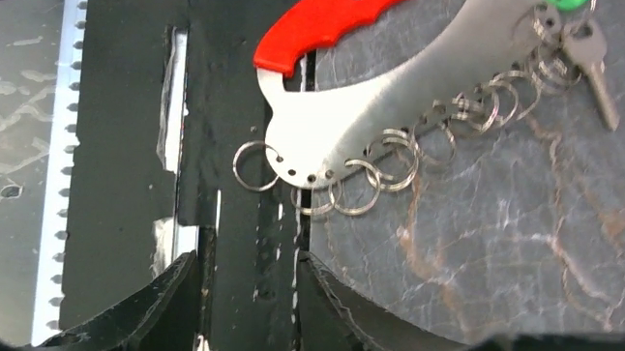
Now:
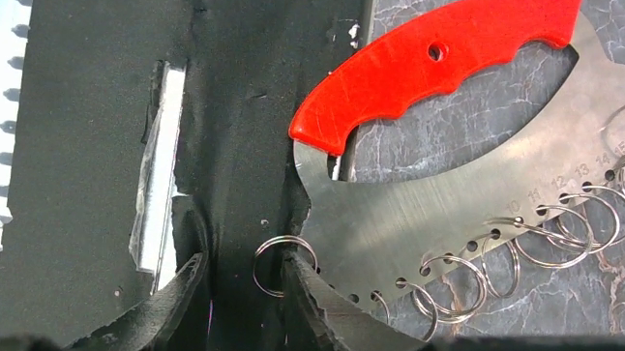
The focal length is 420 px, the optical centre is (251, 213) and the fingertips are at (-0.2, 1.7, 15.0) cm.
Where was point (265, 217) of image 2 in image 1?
[253, 124]
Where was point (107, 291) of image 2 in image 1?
[144, 187]
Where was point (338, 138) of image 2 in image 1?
[289, 62]
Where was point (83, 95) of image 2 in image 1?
[121, 57]
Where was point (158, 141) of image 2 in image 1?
[172, 81]
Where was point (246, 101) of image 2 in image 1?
[232, 47]
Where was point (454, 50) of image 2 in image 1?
out of view
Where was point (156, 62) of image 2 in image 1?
[166, 26]
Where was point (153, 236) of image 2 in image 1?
[172, 143]
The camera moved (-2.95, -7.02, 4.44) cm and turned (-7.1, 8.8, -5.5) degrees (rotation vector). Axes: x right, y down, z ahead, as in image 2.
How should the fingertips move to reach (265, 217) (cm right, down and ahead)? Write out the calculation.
Match in image 1: (253, 124)
Lens distortion: small
Without the rotation = (253, 124) rotated by (7.1, -8.8, 5.5) degrees = (199, 64)
Shift in y = 64 - 217 = -153 px
Pixels from centre = 64 - 213 = -149 px
Depth = (focal length × move down - pixels from centre × move ahead) / shift = (420 × (-7.02) - (-149) × 4.44) / (-153) = (-2948.4 - (-661.56)) / (-153) = -2286.84 / (-153) = 14.9 cm
Right of the camera = (x - centre x) × depth / focal length = (265 - 251) × 14.9 / 420 = 0.5 cm
Down from the camera = (y - centre y) × depth / focal length = (217 - 213) × 14.9 / 420 = 0.1 cm
From the fingertips = (right, down, depth) - fingertips = (0.5, 0.1, 14.9) - (-0.2, 1.7, 15.0) = (0.7, -1.6, -0.1) cm
Is that point where the fingertips would close? maybe
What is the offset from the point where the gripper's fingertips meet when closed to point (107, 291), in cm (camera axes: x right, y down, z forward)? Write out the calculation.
Match in image 1: (144, 187)
Lens distortion: small
Without the rotation = (144, 187) rotated by (7.1, -8.8, 5.5) degrees = (75, 117)
Shift in y = 117 - 291 = -174 px
Pixels from centre = 117 - 213 = -96 px
Depth = (focal length × move down - pixels from centre × move ahead) / shift = (420 × (-7.02) - (-96) × 4.44) / (-174) = (-2948.4 - (-426.24)) / (-174) = -2522.16 / (-174) = 14.5 cm
Right of the camera = (x - centre x) × depth / focal length = (107 - 251) × 14.5 / 420 = -5.0 cm
Down from the camera = (y - centre y) × depth / focal length = (291 - 213) × 14.5 / 420 = 2.7 cm
From the fingertips = (right, down, depth) - fingertips = (-5.0, 2.7, 14.5) - (-0.2, 1.7, 15.0) = (-4.8, 1.0, -0.5) cm
Is that point where the fingertips would close? maybe
